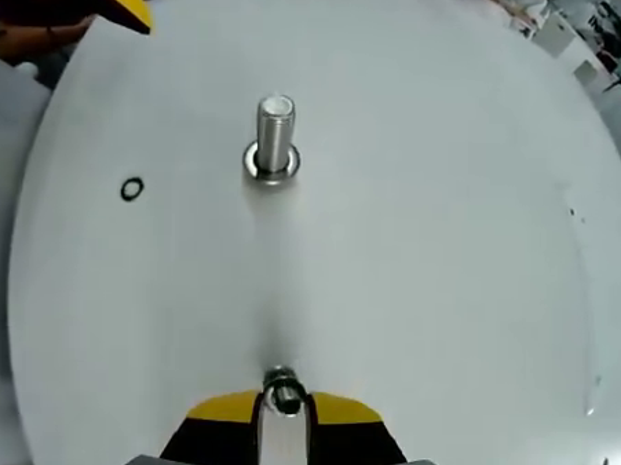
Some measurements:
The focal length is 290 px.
the surface at (383, 178) depth from viewpoint:
209 mm
estimated depth of the surface at (467, 121):
255 mm
range to the surface at (401, 80):
255 mm
the surface at (433, 39)/the surface at (471, 259) farther from lens:
the surface at (433, 39)
the surface at (131, 289) depth (from camera):
154 mm
measured depth of the surface at (477, 454):
153 mm
range the surface at (477, 454) to the surface at (401, 80):
339 mm
